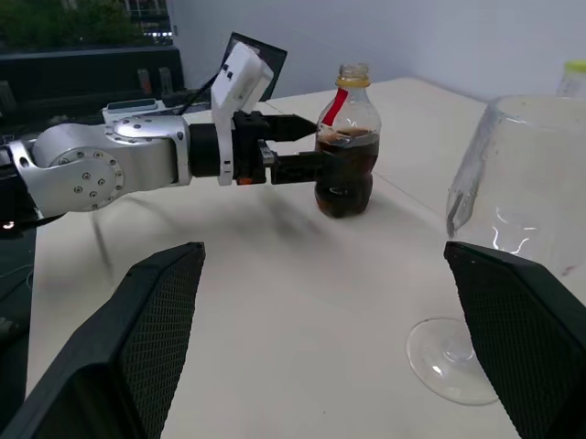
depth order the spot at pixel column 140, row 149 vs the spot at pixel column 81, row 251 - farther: The spot at pixel column 81, row 251.
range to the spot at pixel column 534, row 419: 6.6 cm.
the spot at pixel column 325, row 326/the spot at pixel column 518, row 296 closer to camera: The spot at pixel column 518, row 296.
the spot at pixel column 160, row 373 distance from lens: 7.0 cm.
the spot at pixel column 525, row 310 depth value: 6.9 cm.
